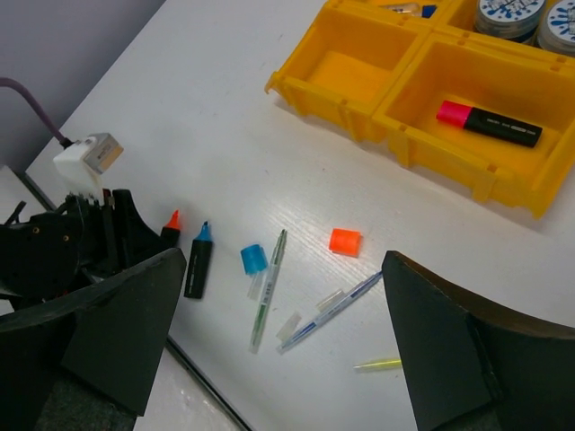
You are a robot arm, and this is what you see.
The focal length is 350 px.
Q1. If you measured from the camera, would pixel [505, 314] or pixel [325, 223] be closer?
A1. Pixel [505, 314]

Q2. Give me the range from the camera to pixel [170, 202].
A2. 50.6 cm

Q3. Camera-to-pixel [370, 366] range?
A3. 35.2 cm

Q4. Of pixel [190, 81] and pixel [480, 311], is the latter farther from the camera? (yes/no)
A4. No

Q5. what depth is pixel [437, 231] at
A5. 37.5 cm

Q6. Please give distance of pixel [325, 223] from pixel [370, 366].
A6. 16.2 cm

Q7. What's the distance between pixel [505, 314] and pixel [170, 202]?
A7. 48.4 cm

Q8. Calculate the distance from pixel [190, 81] to pixel [437, 231].
A8. 45.0 cm

